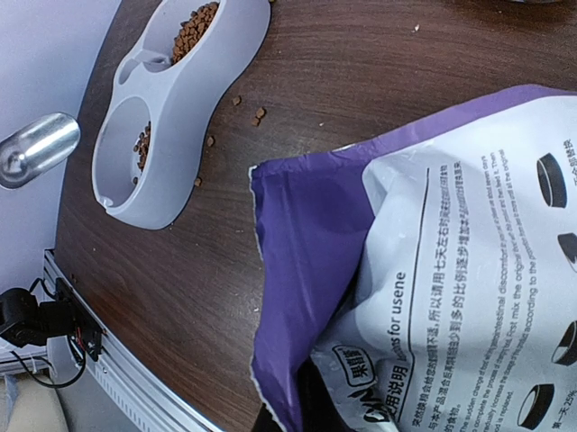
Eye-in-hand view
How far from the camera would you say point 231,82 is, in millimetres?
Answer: 277
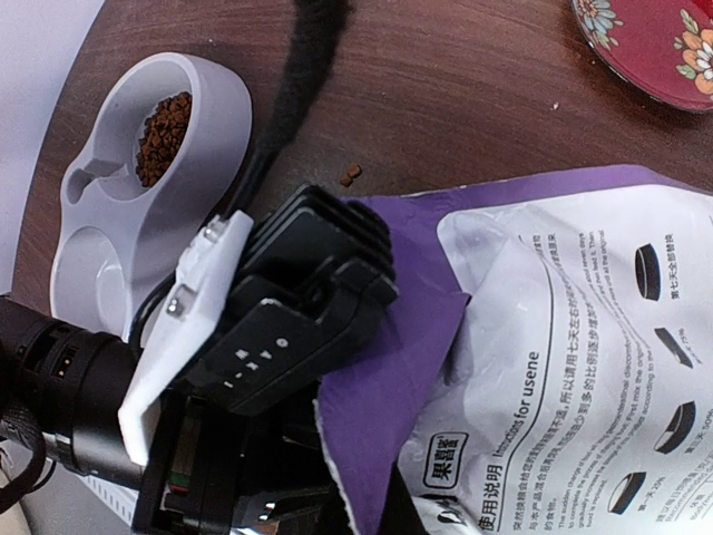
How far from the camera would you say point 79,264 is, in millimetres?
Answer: 296
